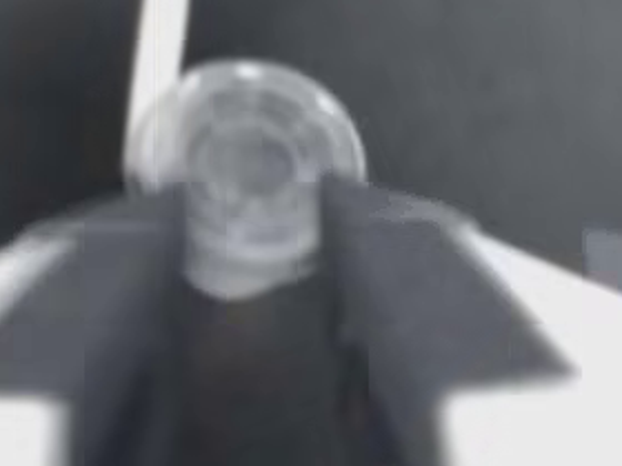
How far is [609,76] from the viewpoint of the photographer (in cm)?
33.1

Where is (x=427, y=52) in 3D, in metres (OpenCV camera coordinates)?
(0.027, -0.042, 0.325)

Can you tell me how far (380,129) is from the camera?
1.023 feet

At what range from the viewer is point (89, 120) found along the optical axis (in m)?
0.299

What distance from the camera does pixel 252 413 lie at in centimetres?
27.5

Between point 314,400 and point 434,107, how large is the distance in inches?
3.03

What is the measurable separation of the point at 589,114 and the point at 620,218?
0.089 feet

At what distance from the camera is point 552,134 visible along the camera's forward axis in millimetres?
320

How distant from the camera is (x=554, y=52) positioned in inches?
13.05

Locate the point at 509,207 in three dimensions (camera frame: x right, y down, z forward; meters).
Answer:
(0.043, -0.006, 0.309)

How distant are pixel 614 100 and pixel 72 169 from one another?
126 millimetres

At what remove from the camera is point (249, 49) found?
315 mm

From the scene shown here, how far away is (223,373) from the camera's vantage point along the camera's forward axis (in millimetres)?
277

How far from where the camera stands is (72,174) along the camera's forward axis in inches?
11.49

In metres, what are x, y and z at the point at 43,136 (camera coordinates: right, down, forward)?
(-0.056, -0.020, 0.295)
